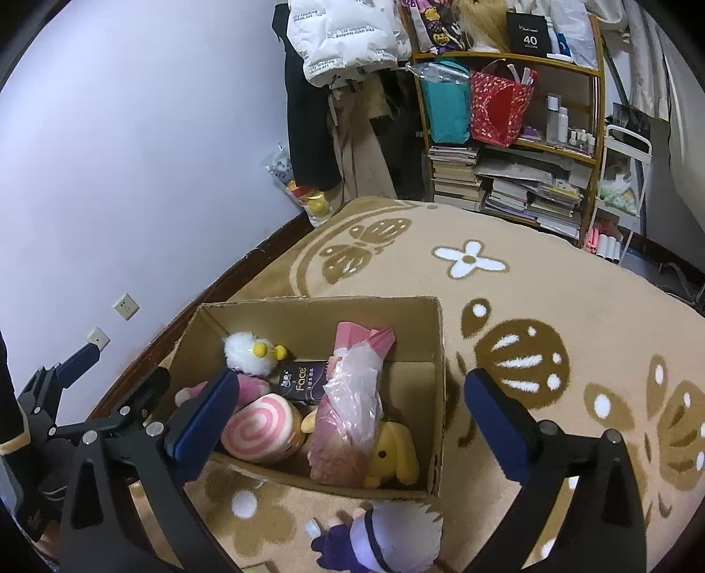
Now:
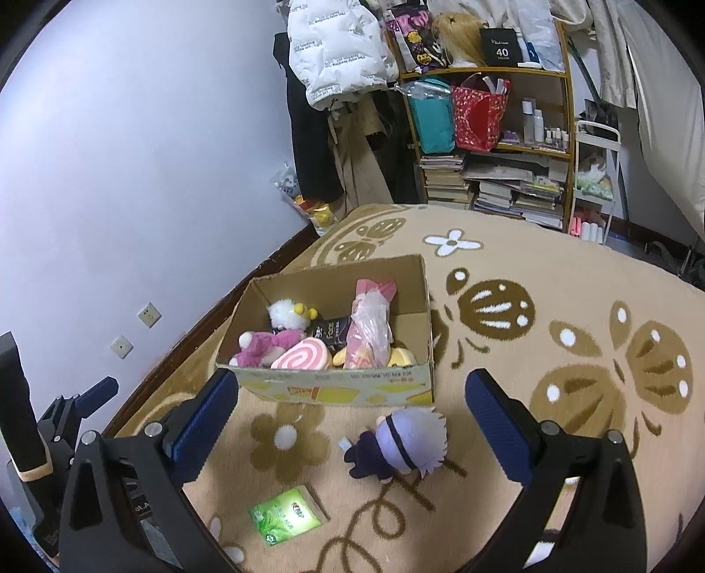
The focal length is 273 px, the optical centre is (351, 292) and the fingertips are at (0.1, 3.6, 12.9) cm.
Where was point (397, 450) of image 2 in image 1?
[375, 559]
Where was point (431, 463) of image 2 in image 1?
[416, 569]
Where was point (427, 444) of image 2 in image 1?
[413, 554]
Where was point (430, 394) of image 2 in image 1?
[427, 492]
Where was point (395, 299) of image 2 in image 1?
[391, 351]
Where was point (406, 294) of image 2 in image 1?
[407, 342]
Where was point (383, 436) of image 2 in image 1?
[358, 539]
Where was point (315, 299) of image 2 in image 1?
[284, 334]
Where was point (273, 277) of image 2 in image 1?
[227, 305]
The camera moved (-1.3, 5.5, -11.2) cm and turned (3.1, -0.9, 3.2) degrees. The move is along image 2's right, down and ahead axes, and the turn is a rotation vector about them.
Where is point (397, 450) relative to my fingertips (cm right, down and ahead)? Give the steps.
In image 1: (375, 559)
Lens distortion: too large to triangulate
Depth by eye ≈ 22.7 cm
Right of the camera ≈ 4.4 cm
Down from the camera ≈ 15.2 cm
From the fingertips = (right, down, depth) - fingertips = (4.4, 15.2, 22.7) - (0.1, 3.6, 12.9) = (4.3, 11.6, 9.8) cm
Between the fingers? no
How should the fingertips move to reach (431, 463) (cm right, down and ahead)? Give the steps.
In image 1: (416, 569)
Lens distortion: too large to triangulate
Depth by eye ≈ 22.5 cm
Right of the camera ≈ 8.0 cm
Down from the camera ≈ 17.1 cm
From the fingertips = (right, down, depth) - fingertips = (8.0, 17.1, 22.5) - (0.1, 3.6, 12.9) = (7.9, 13.5, 9.6) cm
Between the fingers? no
